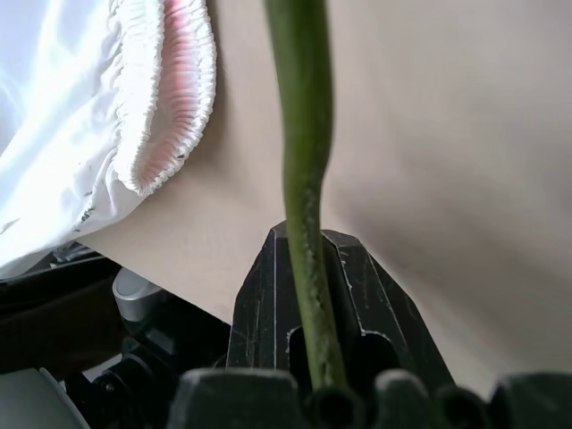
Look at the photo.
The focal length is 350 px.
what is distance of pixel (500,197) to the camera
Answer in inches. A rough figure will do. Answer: 4
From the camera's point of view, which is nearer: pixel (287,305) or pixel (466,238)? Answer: pixel (287,305)
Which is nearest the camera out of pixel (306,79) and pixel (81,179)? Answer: pixel (306,79)
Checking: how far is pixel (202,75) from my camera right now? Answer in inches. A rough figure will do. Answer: 5
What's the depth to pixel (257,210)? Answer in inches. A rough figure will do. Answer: 6
